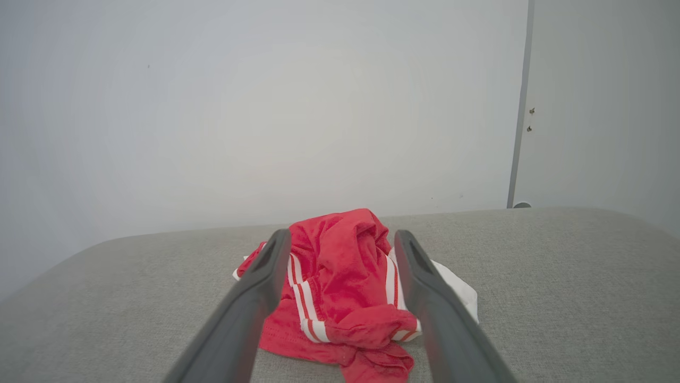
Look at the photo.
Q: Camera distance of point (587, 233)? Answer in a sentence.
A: It's roughly 13.3 inches from the lens.
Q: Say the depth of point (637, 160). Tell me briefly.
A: Looks like 21.6 inches.
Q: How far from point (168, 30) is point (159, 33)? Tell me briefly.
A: Just about 1.0 inches.
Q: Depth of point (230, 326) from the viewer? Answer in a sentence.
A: It's about 2.7 inches away.
